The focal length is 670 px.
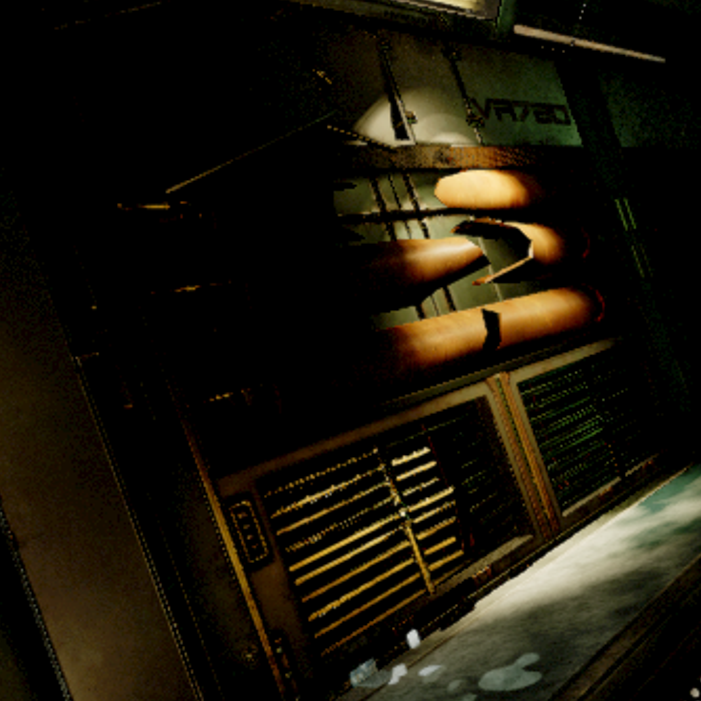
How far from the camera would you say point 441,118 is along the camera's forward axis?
354 cm

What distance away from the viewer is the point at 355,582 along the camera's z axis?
2564 mm

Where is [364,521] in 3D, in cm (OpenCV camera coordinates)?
(6, 71, 268)

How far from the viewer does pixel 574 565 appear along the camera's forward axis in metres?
2.72

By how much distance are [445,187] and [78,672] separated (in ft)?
8.51

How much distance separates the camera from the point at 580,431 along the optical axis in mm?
3502

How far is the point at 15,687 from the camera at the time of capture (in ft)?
5.49

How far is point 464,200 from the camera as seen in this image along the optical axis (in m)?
3.44

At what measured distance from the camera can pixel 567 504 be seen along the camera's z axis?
128 inches

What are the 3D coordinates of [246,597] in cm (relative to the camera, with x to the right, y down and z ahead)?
(-34, 82, 214)

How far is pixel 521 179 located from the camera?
149 inches

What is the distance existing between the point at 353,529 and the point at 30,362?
4.39 ft

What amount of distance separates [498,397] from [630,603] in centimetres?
124

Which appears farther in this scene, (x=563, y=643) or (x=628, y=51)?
(x=628, y=51)

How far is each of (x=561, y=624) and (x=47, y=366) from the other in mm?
1804

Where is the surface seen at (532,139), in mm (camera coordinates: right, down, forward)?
(1061, -1183, 4002)

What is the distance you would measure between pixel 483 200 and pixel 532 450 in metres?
1.31

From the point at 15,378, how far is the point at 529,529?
2243 millimetres

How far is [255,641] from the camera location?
210 centimetres
